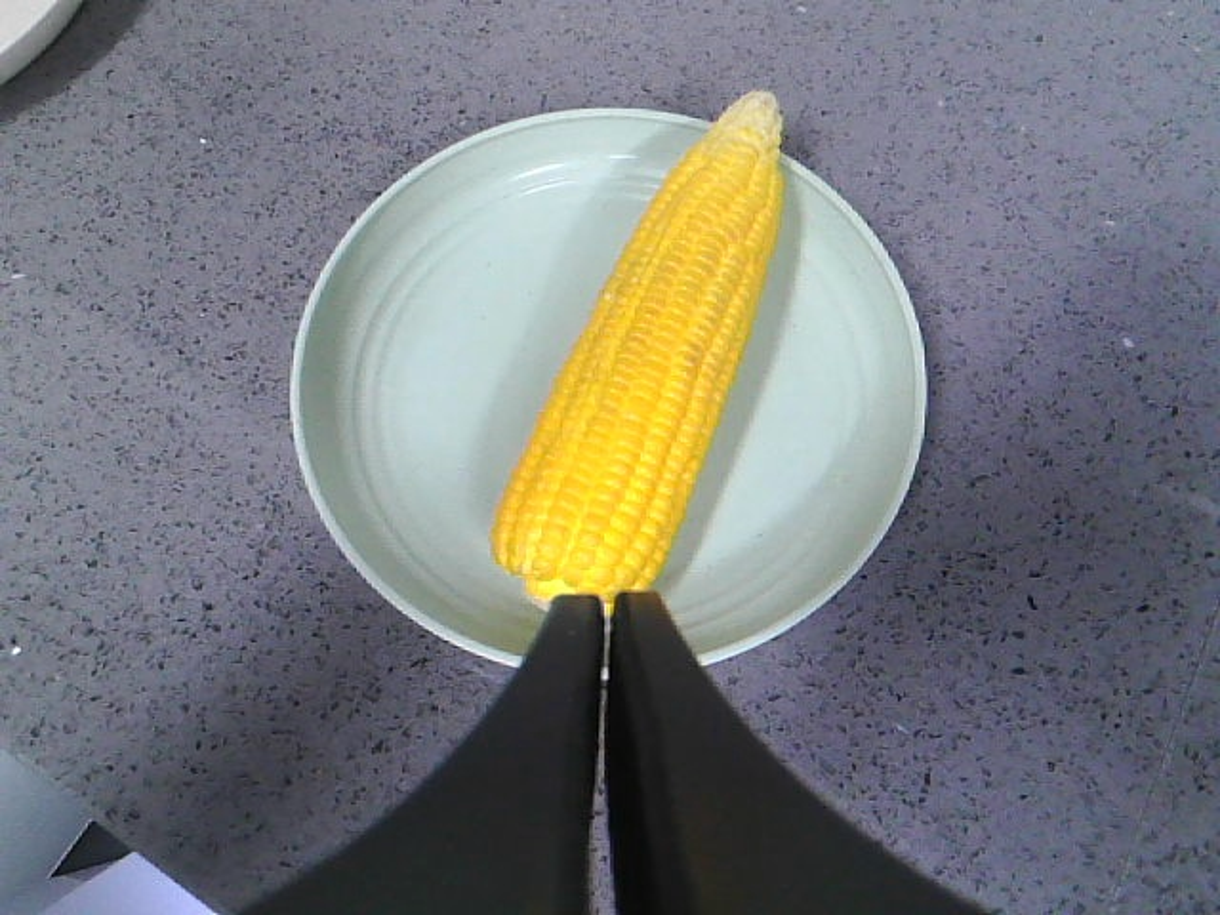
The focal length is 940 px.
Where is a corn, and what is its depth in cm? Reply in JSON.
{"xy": [595, 500], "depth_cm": 25.4}
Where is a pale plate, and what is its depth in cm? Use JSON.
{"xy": [450, 304], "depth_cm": 32.4}
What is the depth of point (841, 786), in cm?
27.4
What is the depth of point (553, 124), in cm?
33.2
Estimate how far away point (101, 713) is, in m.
0.28
